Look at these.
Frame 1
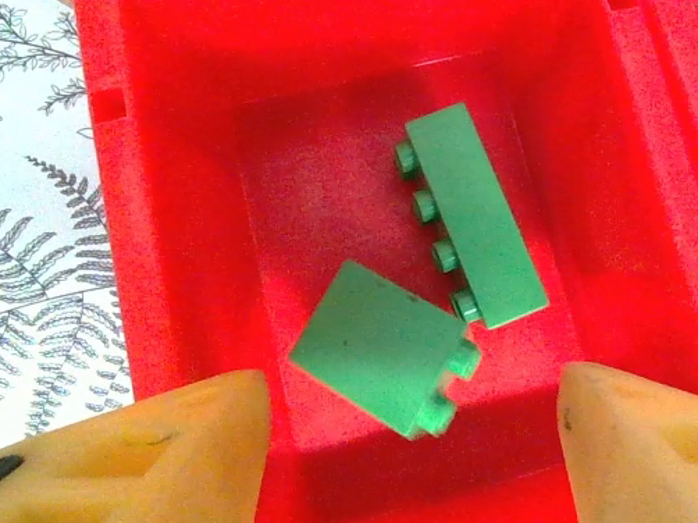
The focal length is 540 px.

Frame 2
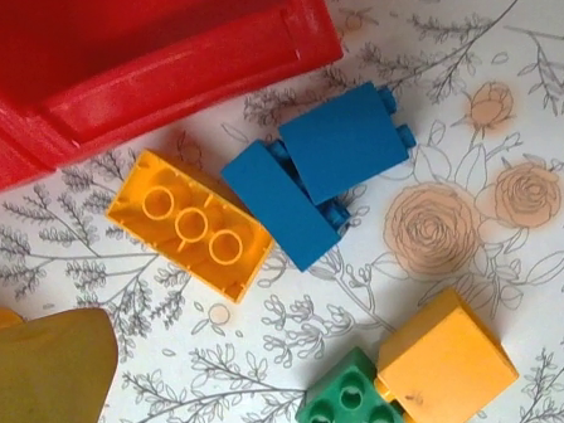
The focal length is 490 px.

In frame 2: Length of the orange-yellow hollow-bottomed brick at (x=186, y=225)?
2.5 in.
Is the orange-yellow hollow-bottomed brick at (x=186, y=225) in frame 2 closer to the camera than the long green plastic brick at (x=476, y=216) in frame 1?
No.
